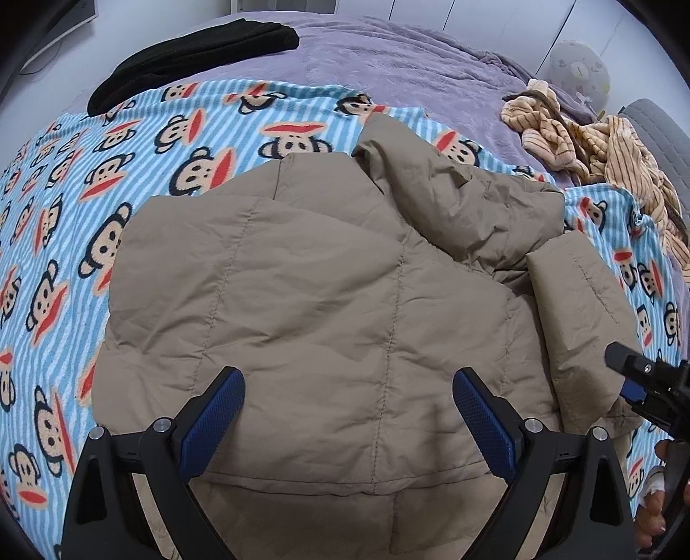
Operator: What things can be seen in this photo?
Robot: There is a beige jacket, a blue patterned cloth, a folded black item, a purple bed cover, a striped tan cloth, a pale round object, and black gripper parts with blue pads.
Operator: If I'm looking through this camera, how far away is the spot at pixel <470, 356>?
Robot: around 6.0 inches
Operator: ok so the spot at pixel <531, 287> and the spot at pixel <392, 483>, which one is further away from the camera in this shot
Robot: the spot at pixel <531, 287>
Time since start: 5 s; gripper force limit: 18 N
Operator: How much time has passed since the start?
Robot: 5 seconds have passed since the start.
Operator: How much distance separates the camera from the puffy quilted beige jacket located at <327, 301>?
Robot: around 5.7 inches
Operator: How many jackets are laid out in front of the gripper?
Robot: There is one jacket.
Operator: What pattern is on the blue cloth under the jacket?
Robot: Stripes with cartoon monkey faces
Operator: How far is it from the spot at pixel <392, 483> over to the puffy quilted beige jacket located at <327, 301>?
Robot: around 4.3 inches
